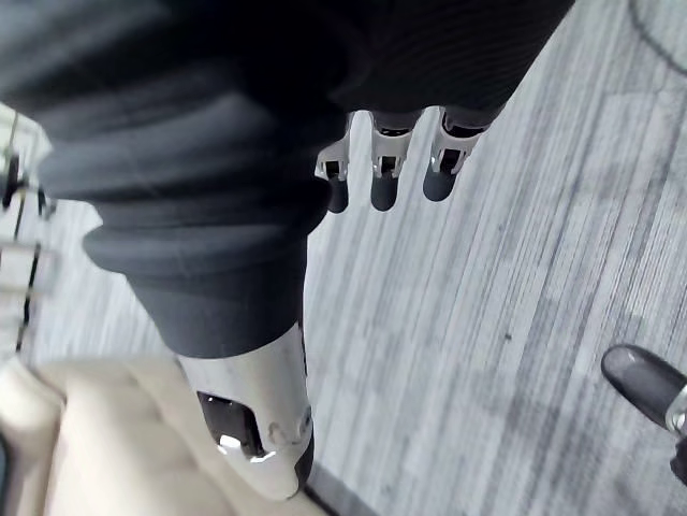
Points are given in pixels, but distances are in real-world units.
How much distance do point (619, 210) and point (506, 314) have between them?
229 mm

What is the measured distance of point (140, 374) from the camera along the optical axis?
1093mm

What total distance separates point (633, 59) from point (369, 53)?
71.4cm

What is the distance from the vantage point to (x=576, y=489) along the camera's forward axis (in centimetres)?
47.4

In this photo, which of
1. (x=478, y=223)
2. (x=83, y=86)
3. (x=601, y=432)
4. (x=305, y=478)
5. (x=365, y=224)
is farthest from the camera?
(x=365, y=224)

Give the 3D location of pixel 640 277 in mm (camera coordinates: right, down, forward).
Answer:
(443, 10, 466)

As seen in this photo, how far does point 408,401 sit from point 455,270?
278 mm

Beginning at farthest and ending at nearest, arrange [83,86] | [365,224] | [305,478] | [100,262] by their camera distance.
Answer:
[365,224], [305,478], [100,262], [83,86]

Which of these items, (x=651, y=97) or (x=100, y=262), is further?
(x=651, y=97)

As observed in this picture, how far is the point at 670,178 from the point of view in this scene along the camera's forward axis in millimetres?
460

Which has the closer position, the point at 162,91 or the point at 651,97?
the point at 162,91

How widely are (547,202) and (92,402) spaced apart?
1169 millimetres

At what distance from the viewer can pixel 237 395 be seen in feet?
0.261

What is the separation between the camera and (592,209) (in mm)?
512

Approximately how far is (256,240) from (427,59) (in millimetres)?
54

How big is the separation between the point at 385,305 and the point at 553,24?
26.02 inches

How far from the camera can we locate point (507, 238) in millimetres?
579

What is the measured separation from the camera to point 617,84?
0.514 m

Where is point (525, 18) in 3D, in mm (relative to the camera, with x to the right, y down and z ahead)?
(38, -51, 65)

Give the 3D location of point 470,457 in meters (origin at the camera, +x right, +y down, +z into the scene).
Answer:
(0.238, 0.327, 0.567)

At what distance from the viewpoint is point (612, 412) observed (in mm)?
463

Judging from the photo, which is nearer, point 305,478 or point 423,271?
point 305,478

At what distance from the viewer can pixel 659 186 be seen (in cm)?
46.7
